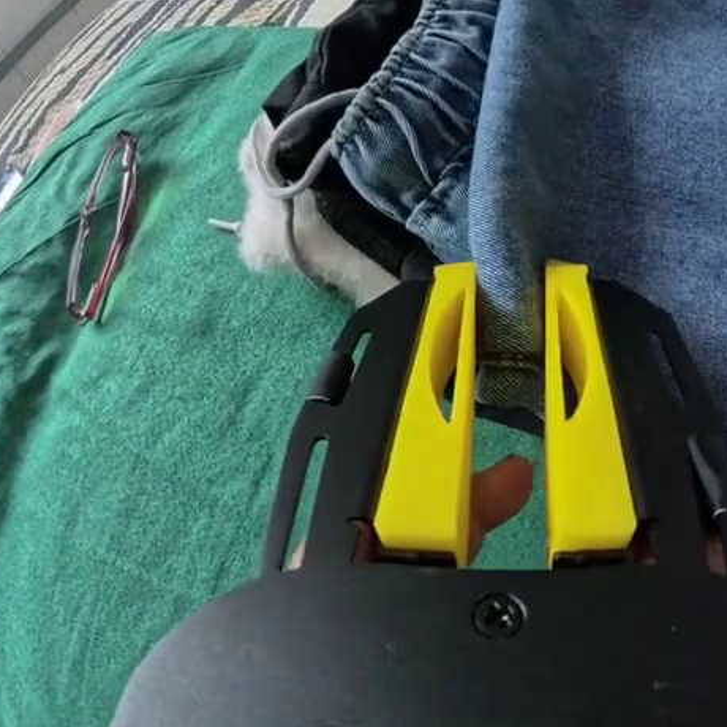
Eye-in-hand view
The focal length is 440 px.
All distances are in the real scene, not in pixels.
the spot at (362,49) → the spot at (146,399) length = 9.6 in
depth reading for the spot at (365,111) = 6.3 in
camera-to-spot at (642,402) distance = 2.9 in
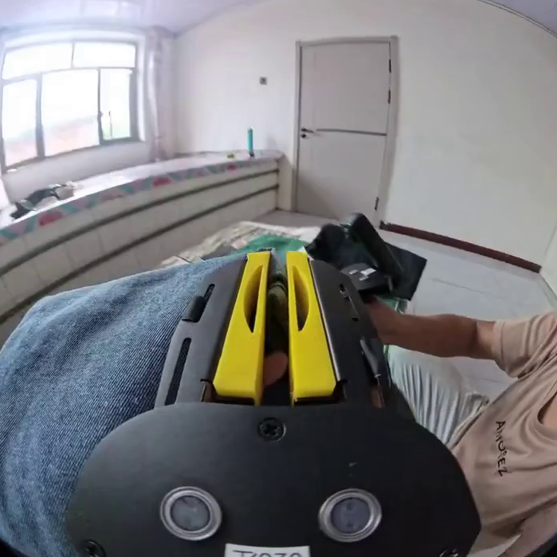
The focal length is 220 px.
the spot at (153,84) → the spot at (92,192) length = 123.8 in
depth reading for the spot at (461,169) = 73.3 in
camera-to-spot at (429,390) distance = 21.4 in
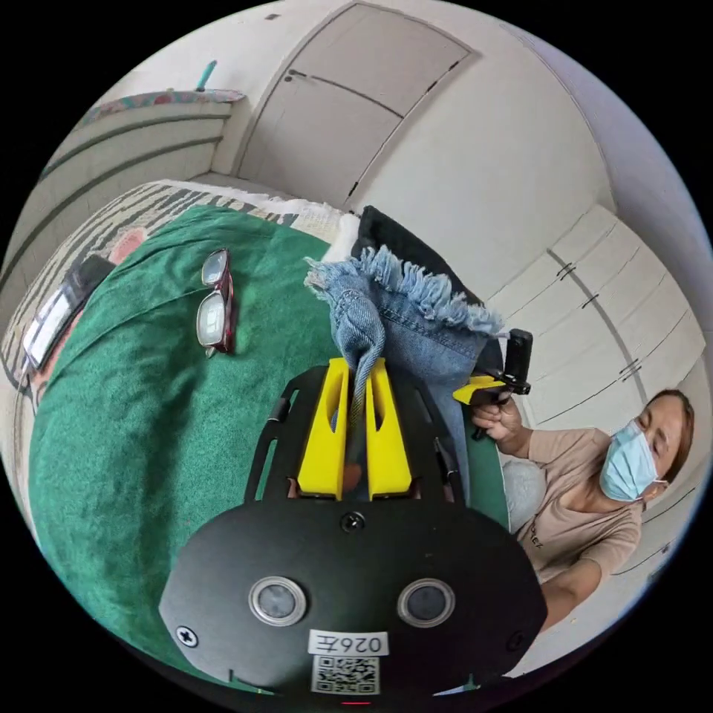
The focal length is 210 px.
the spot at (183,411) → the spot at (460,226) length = 108.8 in
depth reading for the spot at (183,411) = 6.5 in
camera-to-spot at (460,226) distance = 76.4 in
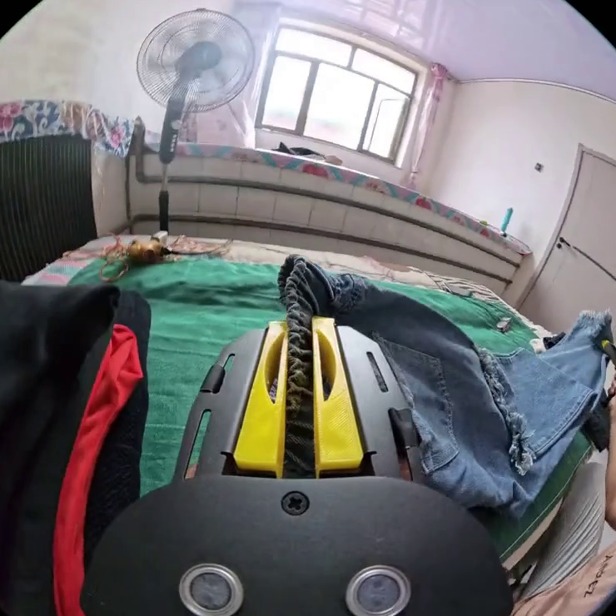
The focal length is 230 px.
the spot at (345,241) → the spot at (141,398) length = 66.6 in
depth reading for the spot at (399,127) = 125.0 in
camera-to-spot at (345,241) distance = 67.3 in
